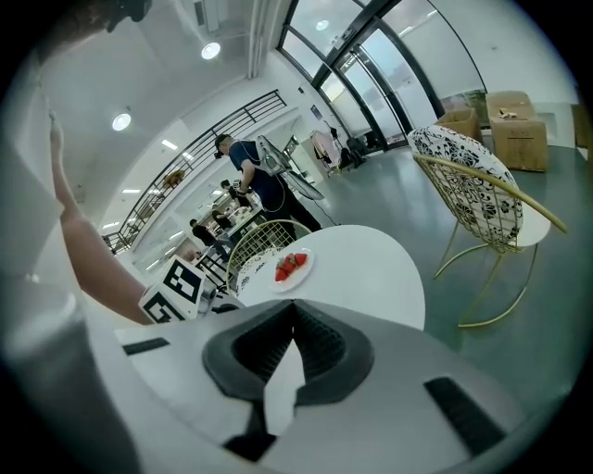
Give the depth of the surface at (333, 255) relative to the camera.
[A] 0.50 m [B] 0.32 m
B
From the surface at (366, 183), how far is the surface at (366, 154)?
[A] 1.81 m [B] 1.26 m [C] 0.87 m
A
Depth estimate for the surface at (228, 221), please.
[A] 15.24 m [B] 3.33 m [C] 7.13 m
B
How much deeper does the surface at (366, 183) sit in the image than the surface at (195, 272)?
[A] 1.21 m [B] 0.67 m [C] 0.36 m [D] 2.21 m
D
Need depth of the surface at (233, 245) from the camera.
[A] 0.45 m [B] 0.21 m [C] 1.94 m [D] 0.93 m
C
